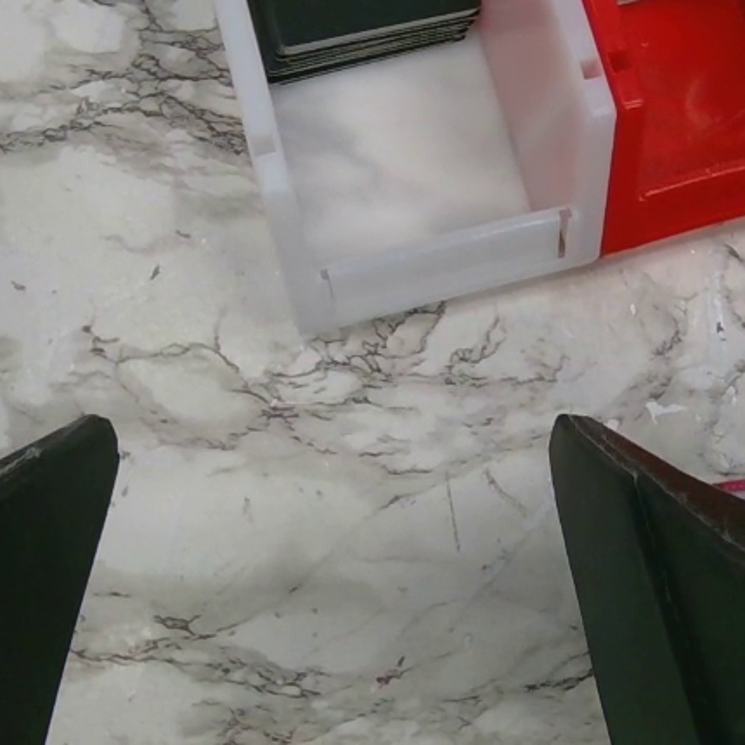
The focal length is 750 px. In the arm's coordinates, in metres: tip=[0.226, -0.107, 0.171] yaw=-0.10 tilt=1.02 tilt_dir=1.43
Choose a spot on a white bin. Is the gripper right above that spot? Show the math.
White bin: at (428, 155)
Going straight down, the gripper lands at: (324, 443)
Error right in the picture ~ 0.043 m
Error up in the picture ~ 0.122 m
Picture right, in the arm's axes = (cos(yaw), sin(yaw)) = (cos(-0.10), sin(-0.10)) = (0.995, -0.100)
Picture up, in the arm's axes = (-sin(yaw), cos(yaw)) = (0.100, 0.995)
Move = error right * picture right + error up * picture up = 0.043 * (0.995, -0.100) + 0.122 * (0.100, 0.995) = (0.055, 0.117) m
Target = tip + move = (0.226, -0.107) + (0.055, 0.117) = (0.281, 0.010) m
Distance to move = sqrt(0.055**2 + 0.117**2) = 0.129 m
Lined up (within 0.02 m)? 0.129 >= 0.02, so no
